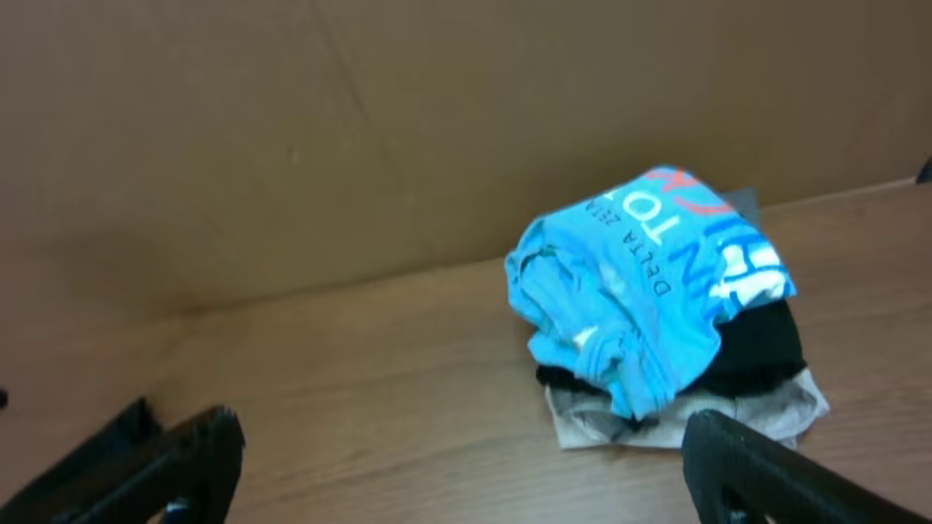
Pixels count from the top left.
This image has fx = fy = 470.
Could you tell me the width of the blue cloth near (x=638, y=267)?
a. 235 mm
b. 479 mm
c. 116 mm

a

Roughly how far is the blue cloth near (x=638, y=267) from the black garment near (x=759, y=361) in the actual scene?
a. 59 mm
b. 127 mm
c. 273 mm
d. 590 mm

b

